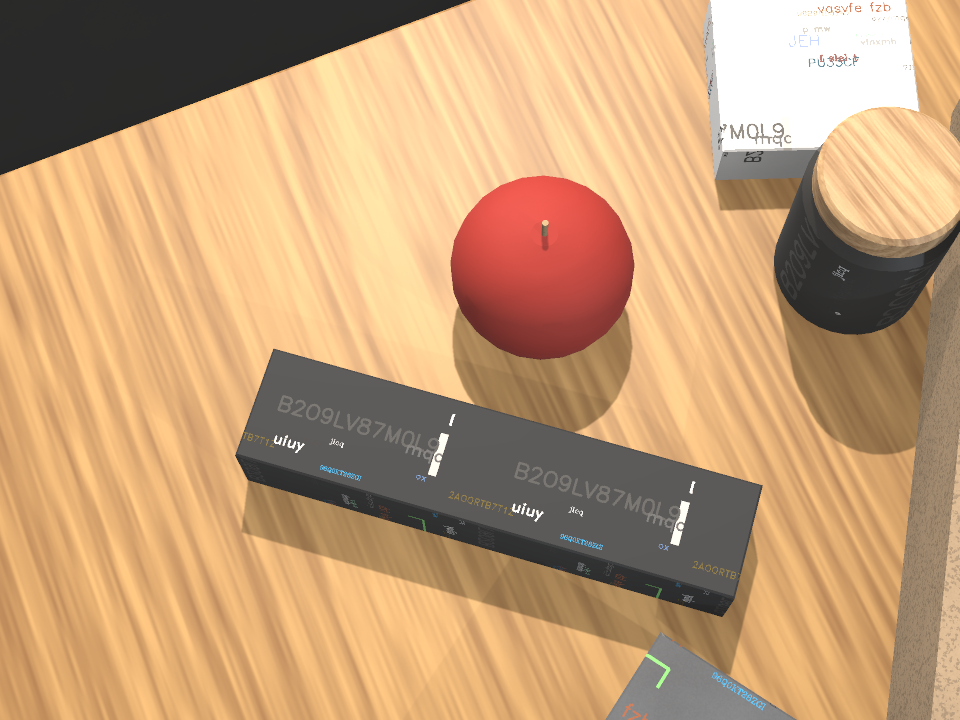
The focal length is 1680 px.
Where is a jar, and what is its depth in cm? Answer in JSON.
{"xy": [870, 220], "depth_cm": 62.3}
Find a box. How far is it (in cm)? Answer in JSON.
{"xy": [799, 77], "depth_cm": 71.8}
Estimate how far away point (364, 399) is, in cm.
66.2
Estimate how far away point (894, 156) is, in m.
0.632
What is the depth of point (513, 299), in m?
0.652
